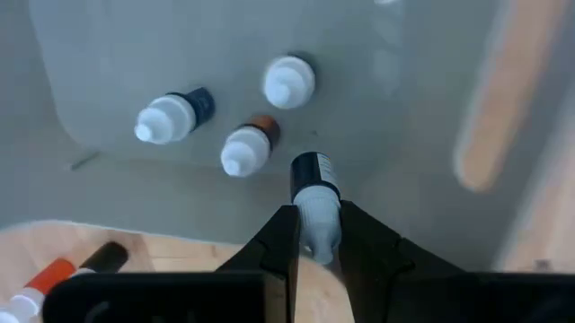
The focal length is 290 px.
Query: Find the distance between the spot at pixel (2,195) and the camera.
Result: 13.5 cm
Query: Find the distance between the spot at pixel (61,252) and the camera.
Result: 19.9 cm
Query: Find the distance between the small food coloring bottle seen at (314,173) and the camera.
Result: 11.2 cm
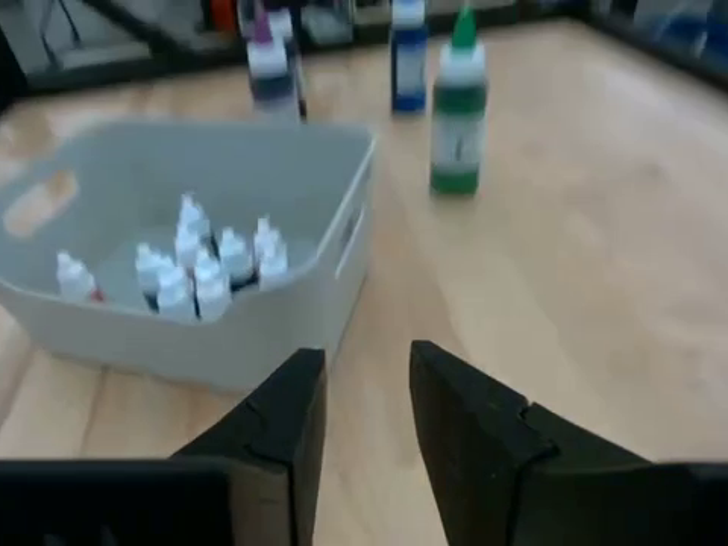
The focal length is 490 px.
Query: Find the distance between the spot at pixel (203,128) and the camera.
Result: 29.4 cm
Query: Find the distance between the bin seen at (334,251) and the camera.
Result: 21.0 cm
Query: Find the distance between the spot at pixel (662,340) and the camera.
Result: 24.6 cm
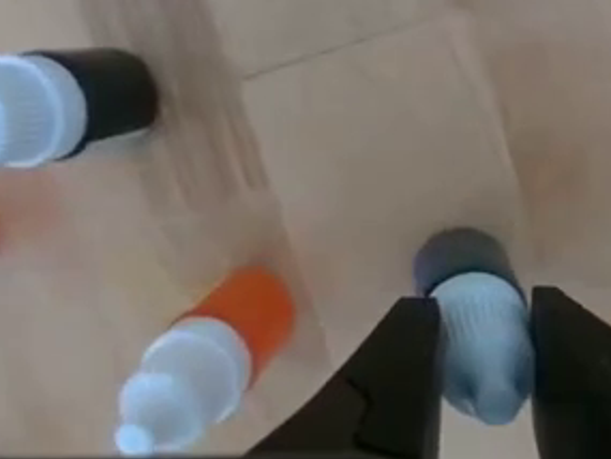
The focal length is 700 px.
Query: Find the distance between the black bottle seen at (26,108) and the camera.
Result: 10.9 cm
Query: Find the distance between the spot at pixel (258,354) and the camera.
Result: 12.8 cm
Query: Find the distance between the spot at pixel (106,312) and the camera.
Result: 15.8 cm
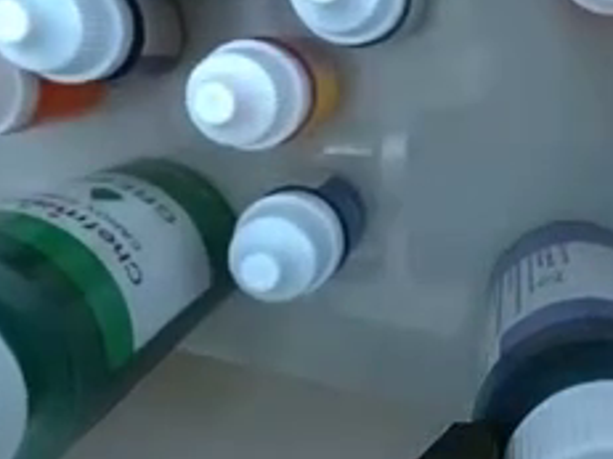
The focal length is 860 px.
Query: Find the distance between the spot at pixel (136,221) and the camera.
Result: 14.5 cm
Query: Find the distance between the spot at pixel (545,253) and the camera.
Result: 14.9 cm
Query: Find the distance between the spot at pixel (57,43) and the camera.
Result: 14.3 cm
